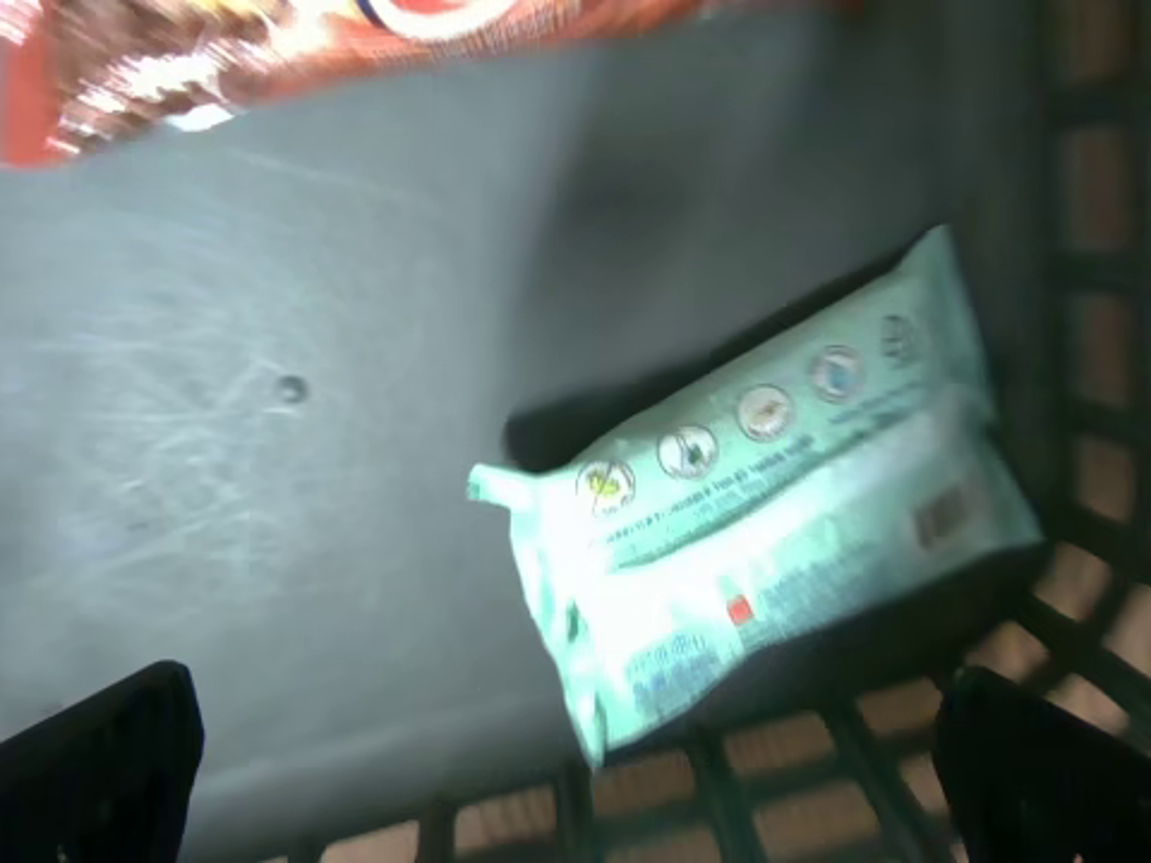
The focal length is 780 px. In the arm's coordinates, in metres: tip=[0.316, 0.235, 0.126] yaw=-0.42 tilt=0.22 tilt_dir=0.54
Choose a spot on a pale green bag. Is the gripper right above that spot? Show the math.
Pale green bag: pixel (782, 499)
Where the gripper would land: (510, 480)
Gap right in the image ≈ 0.060 m
Gap up in the image ≈ -0.003 m
Image right, in the arm's axes = (cos(yaw), sin(yaw)) = (cos(-0.42), sin(-0.42)) = (0.913, -0.408)
Image up, in the arm's axes = (-sin(yaw), cos(yaw)) = (0.408, 0.913)
Move = gap right · image right + gap up · image up = 0.060 · (0.913, -0.408) + (-0.003) · (0.408, 0.913) = (0.054, -0.027) m
Target = tip + move = (0.316, 0.235) + (0.054, -0.027) = (0.370, 0.208) m
Distance to move = √(0.054² + (-0.027)²) = 0.060 m
Lined up (within 0.02 m)? 0.060 ≥ 0.02, so no
